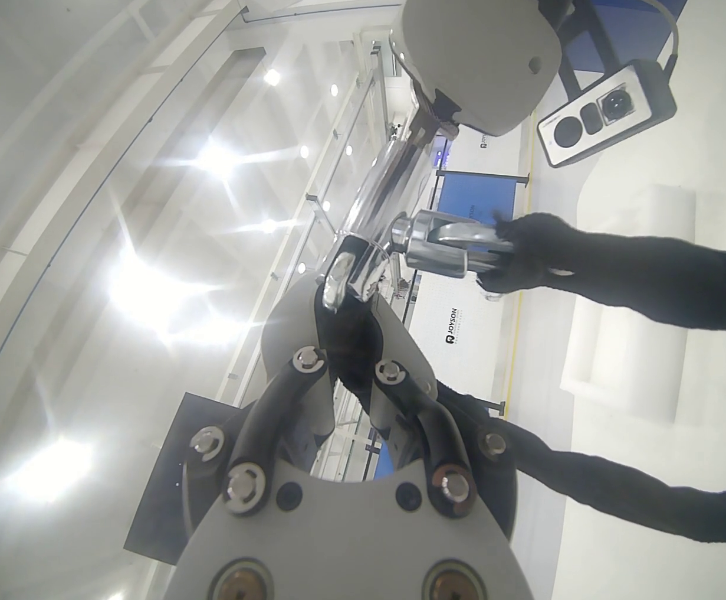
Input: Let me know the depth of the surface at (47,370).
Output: about 2.81 meters
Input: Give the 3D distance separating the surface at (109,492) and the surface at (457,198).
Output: about 5.72 meters
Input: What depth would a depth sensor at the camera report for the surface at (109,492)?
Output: about 3.14 meters
